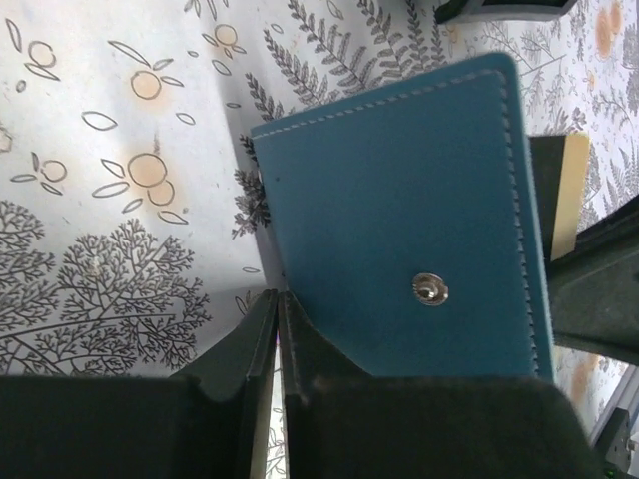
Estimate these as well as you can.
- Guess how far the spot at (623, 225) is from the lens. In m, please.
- 0.121 m
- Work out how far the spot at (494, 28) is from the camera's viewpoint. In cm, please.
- 25.8 cm
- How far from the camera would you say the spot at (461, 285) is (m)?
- 0.106 m
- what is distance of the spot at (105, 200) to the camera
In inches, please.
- 4.4 in
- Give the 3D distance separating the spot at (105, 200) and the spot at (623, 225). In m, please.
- 0.139 m
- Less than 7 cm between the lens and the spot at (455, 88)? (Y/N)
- N
